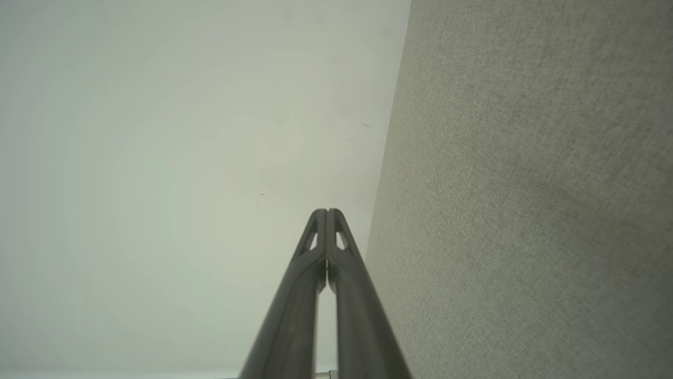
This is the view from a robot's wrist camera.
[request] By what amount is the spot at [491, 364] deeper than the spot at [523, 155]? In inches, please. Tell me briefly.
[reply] Estimated 0.8 inches.
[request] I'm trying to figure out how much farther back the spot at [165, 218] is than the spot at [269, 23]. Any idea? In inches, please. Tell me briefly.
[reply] Roughly 7.0 inches.
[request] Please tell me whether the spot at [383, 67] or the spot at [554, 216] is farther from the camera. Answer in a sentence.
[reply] The spot at [383, 67] is further away.
